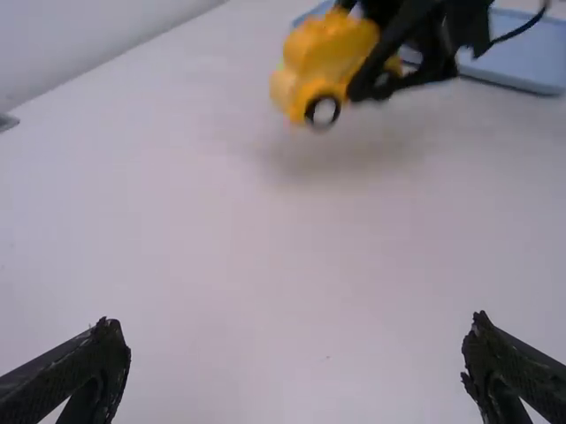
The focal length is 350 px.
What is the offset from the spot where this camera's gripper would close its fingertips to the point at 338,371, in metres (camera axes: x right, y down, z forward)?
(0.026, 0.051, 0.094)

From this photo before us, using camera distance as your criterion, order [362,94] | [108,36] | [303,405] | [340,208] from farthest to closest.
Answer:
[108,36] → [340,208] → [362,94] → [303,405]

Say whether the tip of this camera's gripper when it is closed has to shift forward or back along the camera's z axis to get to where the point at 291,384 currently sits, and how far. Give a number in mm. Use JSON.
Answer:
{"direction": "forward", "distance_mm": 88}

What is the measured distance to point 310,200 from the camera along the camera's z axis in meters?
0.28

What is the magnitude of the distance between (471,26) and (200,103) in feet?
0.86

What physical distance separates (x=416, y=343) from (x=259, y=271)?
0.11 meters

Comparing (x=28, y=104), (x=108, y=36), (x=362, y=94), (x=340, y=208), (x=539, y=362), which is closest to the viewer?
(x=539, y=362)

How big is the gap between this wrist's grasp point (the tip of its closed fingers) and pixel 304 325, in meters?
0.12

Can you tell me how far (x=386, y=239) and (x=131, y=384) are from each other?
184mm

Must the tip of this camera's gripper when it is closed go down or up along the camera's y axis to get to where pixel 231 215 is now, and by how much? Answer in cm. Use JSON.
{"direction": "up", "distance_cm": 3.4}

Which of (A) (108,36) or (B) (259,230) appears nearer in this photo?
(B) (259,230)

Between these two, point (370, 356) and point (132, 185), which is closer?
point (370, 356)

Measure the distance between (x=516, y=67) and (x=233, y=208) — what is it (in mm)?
420

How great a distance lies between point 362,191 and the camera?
28.7cm

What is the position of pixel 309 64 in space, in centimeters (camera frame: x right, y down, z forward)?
(1.3, -10.4, 23.6)

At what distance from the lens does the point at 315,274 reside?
0.756ft

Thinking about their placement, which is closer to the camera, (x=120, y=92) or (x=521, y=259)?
(x=521, y=259)

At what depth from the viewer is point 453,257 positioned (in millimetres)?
243

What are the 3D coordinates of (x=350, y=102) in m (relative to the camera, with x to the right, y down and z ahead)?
(0.043, -0.082, 0.249)

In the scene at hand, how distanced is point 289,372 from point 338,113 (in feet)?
0.60

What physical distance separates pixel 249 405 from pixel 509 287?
0.595 feet

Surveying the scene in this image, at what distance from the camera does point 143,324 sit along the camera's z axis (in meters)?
0.20

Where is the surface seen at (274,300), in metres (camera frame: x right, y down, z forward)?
(-0.010, 0.054, 0.217)

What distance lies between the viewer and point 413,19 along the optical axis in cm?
22.3

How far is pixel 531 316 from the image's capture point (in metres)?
0.21

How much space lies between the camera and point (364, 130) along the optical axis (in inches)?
13.66

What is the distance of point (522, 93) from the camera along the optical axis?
40.8 cm
